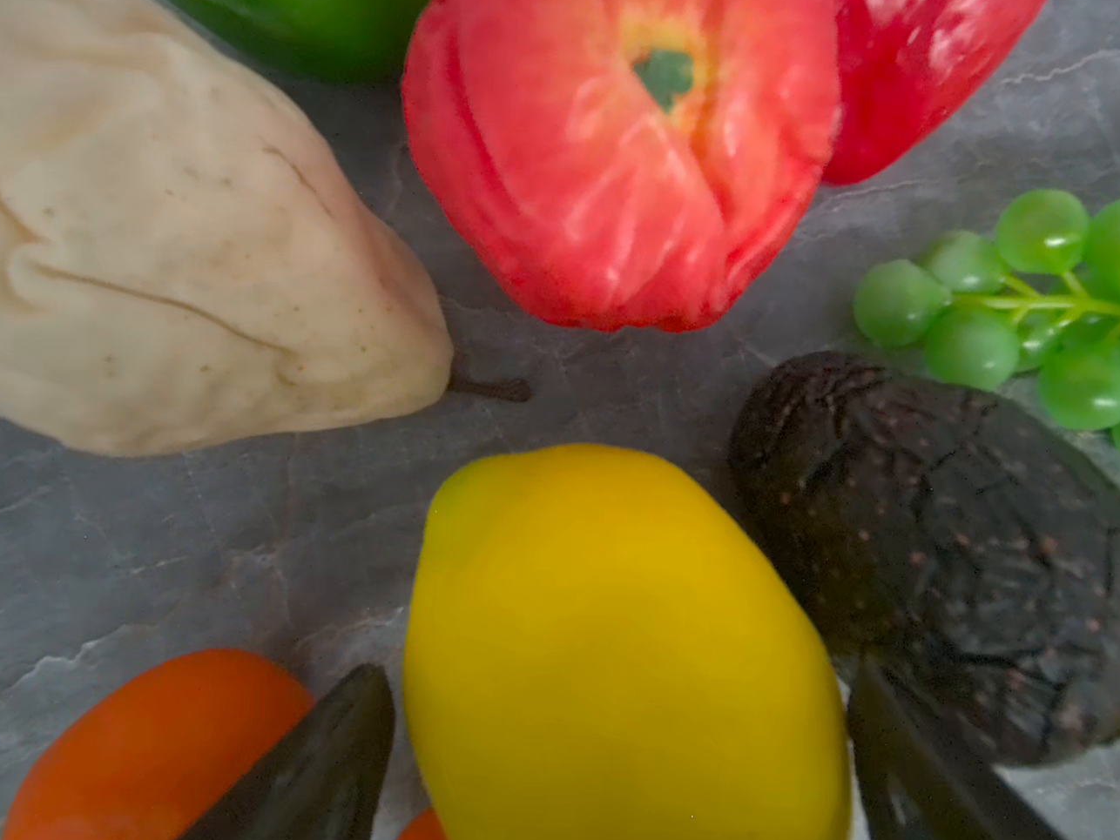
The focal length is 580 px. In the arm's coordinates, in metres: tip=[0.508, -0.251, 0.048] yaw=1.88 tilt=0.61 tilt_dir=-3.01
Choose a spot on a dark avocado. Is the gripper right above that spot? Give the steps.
Dark avocado: pixel (967, 557)
Going straight down, the gripper lands at: (617, 695)
Gap right in the image ≈ 0.053 m
Gap up in the image ≈ 0.022 m
Image right, in the arm's axes = (cos(yaw), sin(yaw)) = (cos(1.88), sin(1.88)) = (-0.304, 0.953)
Image up, in the arm's axes = (-sin(yaw), cos(yaw)) = (-0.953, -0.304)
Move = gap right · image right + gap up · image up = 0.053 · (-0.304, 0.953) + 0.022 · (-0.953, -0.304) = (-0.037, 0.044) m
New position = tip + move = (0.508, -0.251) + (-0.037, 0.044) = (0.471, -0.207) m
Distance to move = √((-0.037)² + 0.044²) = 0.057 m
Lined up (within 0.02 m)? 0.057 ≥ 0.02, so no
